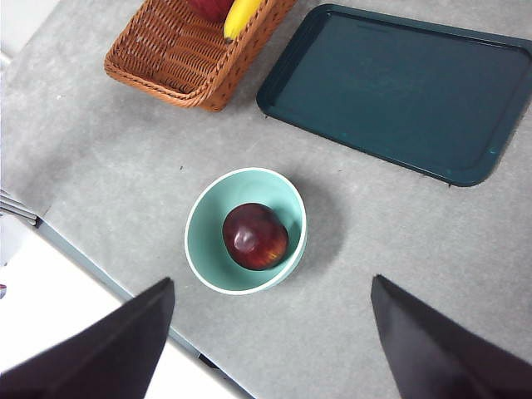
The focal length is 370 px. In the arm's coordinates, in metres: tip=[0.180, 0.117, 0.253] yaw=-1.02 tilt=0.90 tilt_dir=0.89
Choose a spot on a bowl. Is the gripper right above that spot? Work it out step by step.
Bowl: pixel (201, 235)
Spot straight below the gripper: (375, 349)
Gap right in the image ≈ -0.155 m
Gap up in the image ≈ 0.106 m
Image right, in the arm's axes = (cos(yaw), sin(yaw)) = (cos(-1.02), sin(-1.02)) = (0.523, -0.852)
Image up, in the arm's axes = (-sin(yaw), cos(yaw)) = (0.852, 0.523)
Move = gap right × image right + gap up × image up = -0.155 × (0.523, -0.852) + 0.106 × (0.852, 0.523) = (0.009, 0.187) m
New position = tip + move = (0.180, 0.117) + (0.009, 0.187) = (0.189, 0.304) m
Distance to move = √(0.009² + 0.187²) = 0.187 m
Lined up (within 0.02 m)? 0.187 ≥ 0.02, so no
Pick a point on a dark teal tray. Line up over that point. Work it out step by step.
Dark teal tray: pixel (399, 87)
Spot straight below the gripper: (375, 349)
Gap right in the image ≈ 0.054 m
Gap up in the image ≈ 0.253 m
Image right, in the arm's axes = (cos(yaw), sin(yaw)) = (cos(-1.02), sin(-1.02)) = (0.523, -0.852)
Image up, in the arm's axes = (-sin(yaw), cos(yaw)) = (0.852, 0.523)
Move = gap right × image right + gap up × image up = 0.054 × (0.523, -0.852) + 0.253 × (0.852, 0.523) = (0.244, 0.086) m
New position = tip + move = (0.180, 0.117) + (0.244, 0.086) = (0.424, 0.203) m
Distance to move = √(0.244² + 0.086²) = 0.259 m
Lined up before moving (within 0.02 m)? 0.259 ≥ 0.02, so no
